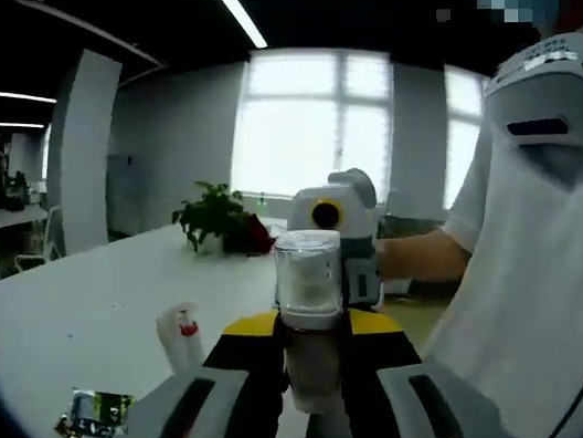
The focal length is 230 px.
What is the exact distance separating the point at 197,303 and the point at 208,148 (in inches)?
93.08

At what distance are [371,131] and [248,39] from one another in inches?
75.35

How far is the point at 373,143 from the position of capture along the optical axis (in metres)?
2.304

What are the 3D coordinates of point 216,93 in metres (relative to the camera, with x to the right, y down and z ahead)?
(-0.961, -1.537, 2.511)

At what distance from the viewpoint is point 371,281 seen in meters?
0.178

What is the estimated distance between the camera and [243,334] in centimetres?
8.5

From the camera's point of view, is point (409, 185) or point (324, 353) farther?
point (409, 185)

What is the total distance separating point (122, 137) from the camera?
2.822m

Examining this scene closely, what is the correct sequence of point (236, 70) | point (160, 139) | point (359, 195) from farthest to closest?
1. point (160, 139)
2. point (236, 70)
3. point (359, 195)

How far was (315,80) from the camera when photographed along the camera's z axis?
2306 mm

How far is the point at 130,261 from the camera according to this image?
2.859ft

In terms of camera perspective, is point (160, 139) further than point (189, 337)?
Yes

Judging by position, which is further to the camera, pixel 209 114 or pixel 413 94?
pixel 209 114

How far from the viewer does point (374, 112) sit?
2.237 metres

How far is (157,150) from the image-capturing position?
107.95 inches

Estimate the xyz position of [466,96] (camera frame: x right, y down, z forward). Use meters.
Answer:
(2.086, -1.445, 1.927)

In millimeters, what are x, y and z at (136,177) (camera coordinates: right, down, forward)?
(-2301, -561, 2854)

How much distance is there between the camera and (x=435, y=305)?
1.971 m

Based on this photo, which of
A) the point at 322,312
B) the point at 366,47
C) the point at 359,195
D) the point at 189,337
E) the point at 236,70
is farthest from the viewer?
the point at 236,70

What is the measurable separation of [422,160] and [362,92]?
3.311 ft

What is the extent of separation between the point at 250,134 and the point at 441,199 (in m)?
2.316

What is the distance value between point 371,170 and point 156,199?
2.791 meters

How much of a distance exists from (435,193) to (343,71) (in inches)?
68.08
